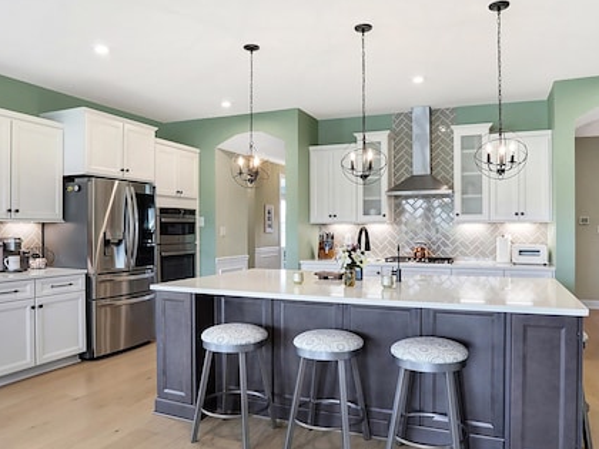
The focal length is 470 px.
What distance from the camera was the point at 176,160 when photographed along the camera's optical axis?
5.98 metres

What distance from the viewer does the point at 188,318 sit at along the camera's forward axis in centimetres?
318

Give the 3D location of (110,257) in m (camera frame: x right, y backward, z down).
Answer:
(-1.93, -4.82, 0.34)

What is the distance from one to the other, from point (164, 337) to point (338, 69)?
9.38 ft

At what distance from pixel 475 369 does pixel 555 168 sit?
3.04 m

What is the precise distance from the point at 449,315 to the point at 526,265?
2734 mm

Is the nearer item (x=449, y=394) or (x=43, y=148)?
(x=449, y=394)

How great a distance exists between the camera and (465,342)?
8.78ft

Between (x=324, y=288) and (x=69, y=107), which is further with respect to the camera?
(x=69, y=107)

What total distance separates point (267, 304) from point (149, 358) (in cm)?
215

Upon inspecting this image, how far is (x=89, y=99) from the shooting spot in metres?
5.45

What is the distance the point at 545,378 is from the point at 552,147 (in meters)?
3.44

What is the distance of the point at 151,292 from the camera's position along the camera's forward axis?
528cm

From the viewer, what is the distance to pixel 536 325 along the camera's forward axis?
7.66 ft

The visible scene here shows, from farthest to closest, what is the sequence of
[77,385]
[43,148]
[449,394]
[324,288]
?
[43,148]
[77,385]
[324,288]
[449,394]

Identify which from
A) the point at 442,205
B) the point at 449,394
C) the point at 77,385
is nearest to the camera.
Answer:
the point at 449,394

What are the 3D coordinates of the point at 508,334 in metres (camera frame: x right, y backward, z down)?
(1.09, -2.42, 0.58)

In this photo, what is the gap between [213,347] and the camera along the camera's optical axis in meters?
2.79

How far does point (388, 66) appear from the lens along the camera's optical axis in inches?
172

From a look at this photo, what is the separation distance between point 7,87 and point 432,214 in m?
4.89

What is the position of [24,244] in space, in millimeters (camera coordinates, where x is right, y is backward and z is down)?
(-2744, -4727, 205)

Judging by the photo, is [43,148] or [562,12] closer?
[562,12]

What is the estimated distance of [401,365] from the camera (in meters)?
2.40
